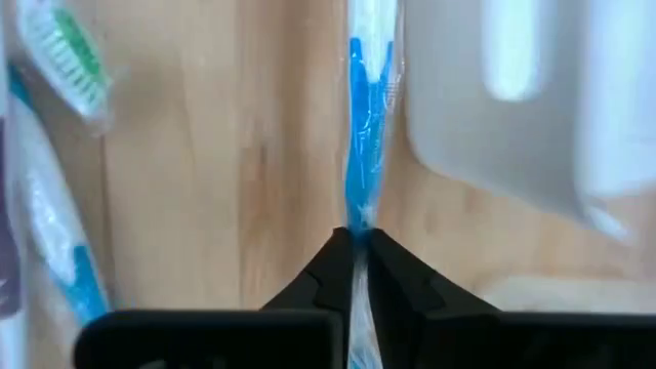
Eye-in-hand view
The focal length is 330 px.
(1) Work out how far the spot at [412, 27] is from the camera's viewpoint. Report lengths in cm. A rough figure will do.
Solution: The depth is 13cm.
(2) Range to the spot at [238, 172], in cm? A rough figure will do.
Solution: The spot at [238, 172] sits about 13cm away.
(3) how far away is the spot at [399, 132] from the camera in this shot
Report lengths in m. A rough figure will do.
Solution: It's roughly 0.15m from the lens.
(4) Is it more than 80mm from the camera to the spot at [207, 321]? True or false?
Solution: false
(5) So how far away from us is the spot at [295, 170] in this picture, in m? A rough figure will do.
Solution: Somewhere near 0.13m.
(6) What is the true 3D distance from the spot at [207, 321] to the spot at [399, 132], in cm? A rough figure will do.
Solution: Around 13cm.
